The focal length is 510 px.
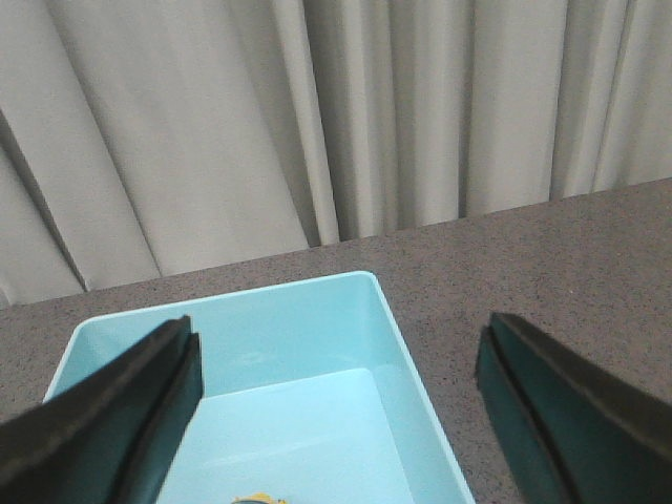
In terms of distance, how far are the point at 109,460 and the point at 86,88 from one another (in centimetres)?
53.6

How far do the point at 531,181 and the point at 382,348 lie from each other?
0.418 metres

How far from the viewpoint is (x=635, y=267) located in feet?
1.891

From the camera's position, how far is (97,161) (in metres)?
0.543

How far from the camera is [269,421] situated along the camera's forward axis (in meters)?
0.420

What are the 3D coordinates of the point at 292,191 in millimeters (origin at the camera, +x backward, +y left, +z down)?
(-639, 55, -46)

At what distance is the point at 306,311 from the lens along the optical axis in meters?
0.428

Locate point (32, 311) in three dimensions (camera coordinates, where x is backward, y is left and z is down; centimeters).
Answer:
(-59.0, 34.6, 9.4)

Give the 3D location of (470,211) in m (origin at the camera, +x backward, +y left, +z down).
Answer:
(-0.742, -0.193, -0.025)

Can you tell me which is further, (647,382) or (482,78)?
(482,78)

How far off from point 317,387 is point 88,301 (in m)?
0.313

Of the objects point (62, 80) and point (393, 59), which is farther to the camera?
point (393, 59)

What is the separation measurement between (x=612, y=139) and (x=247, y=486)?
64.1 centimetres

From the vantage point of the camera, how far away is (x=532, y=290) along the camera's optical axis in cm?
55.3

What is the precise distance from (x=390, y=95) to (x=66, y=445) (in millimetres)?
607

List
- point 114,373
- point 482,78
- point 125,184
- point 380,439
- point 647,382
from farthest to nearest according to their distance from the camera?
point 482,78, point 125,184, point 647,382, point 380,439, point 114,373

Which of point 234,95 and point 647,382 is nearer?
point 647,382

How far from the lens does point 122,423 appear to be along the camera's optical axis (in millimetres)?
78

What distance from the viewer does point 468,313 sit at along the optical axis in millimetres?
528

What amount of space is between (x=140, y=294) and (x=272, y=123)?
25.2cm

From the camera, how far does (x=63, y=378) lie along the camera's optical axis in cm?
35.0

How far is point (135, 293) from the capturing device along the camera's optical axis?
603mm

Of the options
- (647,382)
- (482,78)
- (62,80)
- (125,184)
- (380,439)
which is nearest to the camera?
(380,439)
